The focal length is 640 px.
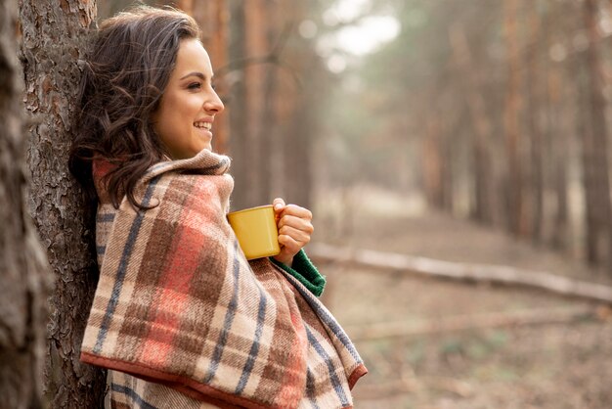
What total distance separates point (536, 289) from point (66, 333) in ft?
26.1

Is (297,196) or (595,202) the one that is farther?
(297,196)

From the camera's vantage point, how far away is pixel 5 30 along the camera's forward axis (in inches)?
41.3

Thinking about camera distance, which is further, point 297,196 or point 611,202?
point 297,196

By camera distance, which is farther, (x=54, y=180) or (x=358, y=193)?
(x=358, y=193)

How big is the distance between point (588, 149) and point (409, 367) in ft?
29.7

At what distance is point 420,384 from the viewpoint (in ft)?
26.3

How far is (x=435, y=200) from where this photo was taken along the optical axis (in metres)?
36.1

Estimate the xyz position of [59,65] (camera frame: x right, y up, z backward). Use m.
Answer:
(-0.76, 0.43, -1.96)

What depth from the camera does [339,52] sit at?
2159 cm

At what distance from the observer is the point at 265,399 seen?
5.82 feet

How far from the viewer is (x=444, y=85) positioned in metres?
25.5

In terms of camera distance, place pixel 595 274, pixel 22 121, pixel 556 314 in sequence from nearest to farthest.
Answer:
1. pixel 22 121
2. pixel 556 314
3. pixel 595 274

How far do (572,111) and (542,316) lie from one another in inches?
591

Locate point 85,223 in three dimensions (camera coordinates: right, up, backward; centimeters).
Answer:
(-69, -6, -200)

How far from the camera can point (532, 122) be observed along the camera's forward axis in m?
18.9

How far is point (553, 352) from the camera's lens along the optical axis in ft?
28.4

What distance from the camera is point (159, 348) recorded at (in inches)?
66.1

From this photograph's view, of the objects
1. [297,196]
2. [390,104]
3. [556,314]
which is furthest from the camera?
[390,104]

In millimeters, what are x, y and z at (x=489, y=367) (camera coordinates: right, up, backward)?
(2393, -2125, -8375)

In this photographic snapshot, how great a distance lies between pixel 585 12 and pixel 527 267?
19.3 ft

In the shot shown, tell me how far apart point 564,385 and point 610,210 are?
8.57 metres

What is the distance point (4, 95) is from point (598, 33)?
1483 centimetres
